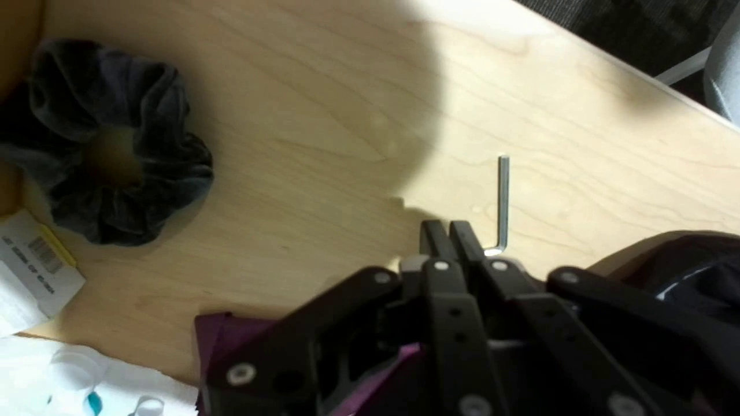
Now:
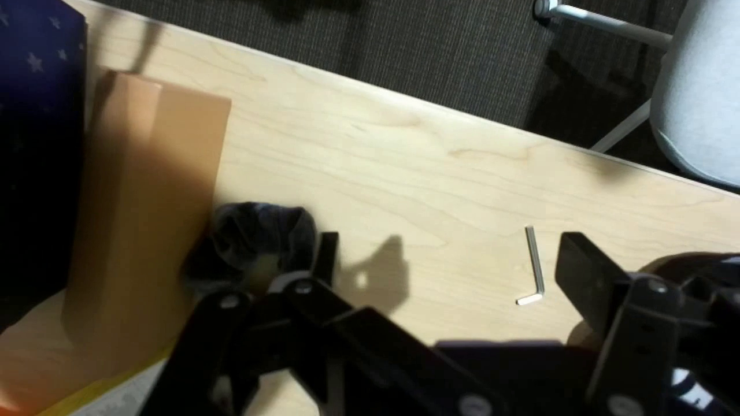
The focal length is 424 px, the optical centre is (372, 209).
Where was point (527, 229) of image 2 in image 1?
[501, 159]
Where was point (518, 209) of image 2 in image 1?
[493, 129]
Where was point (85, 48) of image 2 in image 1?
out of view
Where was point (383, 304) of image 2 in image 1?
[288, 224]
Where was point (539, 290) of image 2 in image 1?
[499, 244]
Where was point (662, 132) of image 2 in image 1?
[715, 81]
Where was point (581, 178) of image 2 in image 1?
[595, 99]
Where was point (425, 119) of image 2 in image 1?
out of view
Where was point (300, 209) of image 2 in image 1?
[165, 66]
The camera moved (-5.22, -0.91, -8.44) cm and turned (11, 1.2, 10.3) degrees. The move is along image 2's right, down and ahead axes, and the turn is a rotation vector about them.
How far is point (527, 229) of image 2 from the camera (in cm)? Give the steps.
In image 1: (501, 159)
Lens distortion: small
Corrected for the turn = (501, 159) rotated by (-11, -1.2, -10.3) degrees = (487, 219)
Disparity in x = 487 − 527 = -40 px
Pixels from centre = 487 − 372 = 115 px
Depth = (focal length × move right − pixels from centre × move ahead) / disparity = (424 × (-5.22) − 115 × (-8.44)) / (-40) = (-2213.28 − (-970.6)) / (-40) = -1242.68 / (-40) = 31.1 cm
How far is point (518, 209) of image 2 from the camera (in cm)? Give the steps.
In image 1: (493, 129)
Lens distortion: small
Corrected for the turn = (493, 129) rotated by (-11, -1.2, -10.3) degrees = (472, 192)
Disparity in x = 472 − 518 = -46 px
Pixels from centre = 472 − 372 = 100 px
Depth = (focal length × move right − pixels from centre × move ahead) / disparity = (424 × (-5.22) − 100 × (-8.44)) / (-46) = (-2213.28 − (-844)) / (-46) = -1369.28 / (-46) = 29.8 cm
